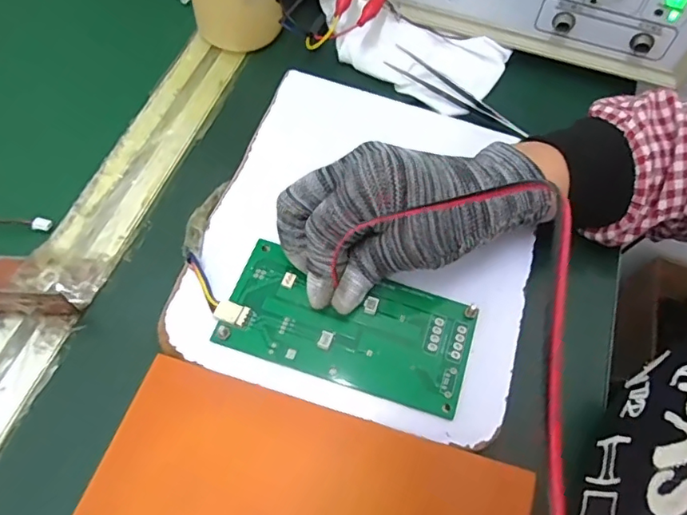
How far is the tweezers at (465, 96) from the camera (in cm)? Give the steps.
Edge pixels: (396, 47), (525, 133)
Real size across the view ≈ 11.4 cm
Size in the image = √((525 − 396)² + (133 − 47)²) = 155 px
Focal length ≈ 530 px
Distance from the camera = focal length × real size ÷ size in the image = 530 × 11.4 ÷ 155 = 39.0 cm
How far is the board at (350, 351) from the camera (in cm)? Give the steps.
Edge pixels: (218, 307), (462, 385)
Real size across the view ≈ 14.2 cm
Size in the image = √((462 − 218)² + (385 − 307)²) = 256 px
Distance from the camera = focal length × real size ÷ size in the image = 530 × 14.2 ÷ 256 = 29.4 cm
